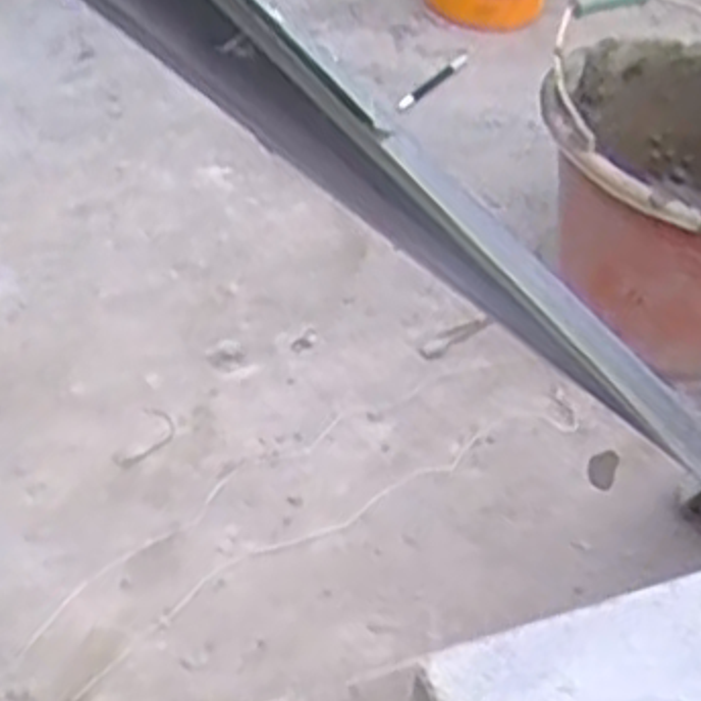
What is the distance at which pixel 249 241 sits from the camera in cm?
111.2

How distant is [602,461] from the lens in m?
0.94

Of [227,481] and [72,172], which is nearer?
[227,481]

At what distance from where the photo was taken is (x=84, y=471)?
0.88 meters

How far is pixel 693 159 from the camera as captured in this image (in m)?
1.10

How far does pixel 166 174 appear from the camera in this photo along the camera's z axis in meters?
1.19

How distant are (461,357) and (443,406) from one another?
0.06m

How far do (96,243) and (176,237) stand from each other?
73 millimetres

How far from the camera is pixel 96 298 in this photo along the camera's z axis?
102.4 cm

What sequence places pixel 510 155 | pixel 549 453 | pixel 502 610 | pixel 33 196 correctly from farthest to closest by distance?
pixel 510 155, pixel 33 196, pixel 549 453, pixel 502 610

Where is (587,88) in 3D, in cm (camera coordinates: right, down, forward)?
(20.5, -22.6, 103.7)

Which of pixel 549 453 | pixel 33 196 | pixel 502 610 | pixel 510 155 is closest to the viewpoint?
pixel 502 610

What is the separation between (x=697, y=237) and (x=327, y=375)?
310 millimetres

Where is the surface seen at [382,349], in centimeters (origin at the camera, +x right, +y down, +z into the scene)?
(2.7, -0.1, 101.1)

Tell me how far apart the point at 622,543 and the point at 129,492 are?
1.176 feet

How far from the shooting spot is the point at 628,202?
0.87m

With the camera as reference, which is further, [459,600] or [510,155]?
[510,155]

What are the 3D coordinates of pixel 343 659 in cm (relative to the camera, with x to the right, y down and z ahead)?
(-0.5, 19.9, 77.8)

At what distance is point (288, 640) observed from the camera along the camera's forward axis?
2.567 feet

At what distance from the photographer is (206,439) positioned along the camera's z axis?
3.002 ft

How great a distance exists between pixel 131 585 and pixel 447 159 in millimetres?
672

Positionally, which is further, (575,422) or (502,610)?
(575,422)

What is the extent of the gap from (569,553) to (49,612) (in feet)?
1.19
